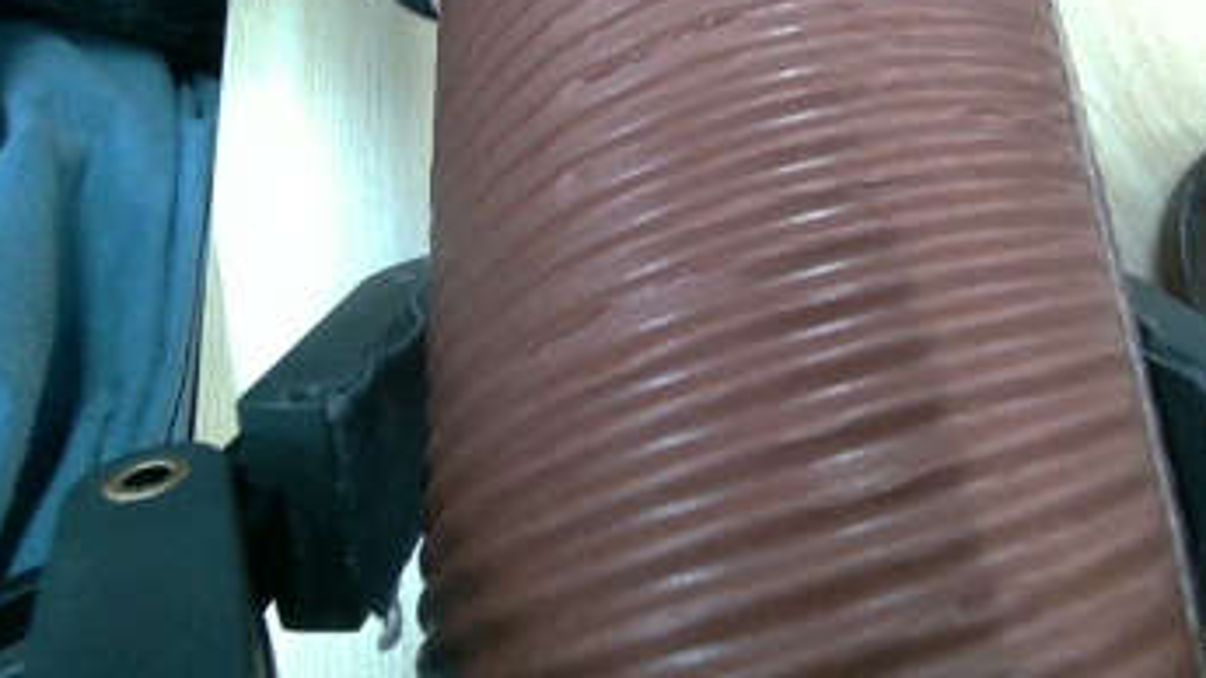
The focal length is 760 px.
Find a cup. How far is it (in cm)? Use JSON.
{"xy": [777, 274], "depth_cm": 5.4}
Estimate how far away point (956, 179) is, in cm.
5.9
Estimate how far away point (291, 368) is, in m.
0.07
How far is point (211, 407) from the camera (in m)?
0.19
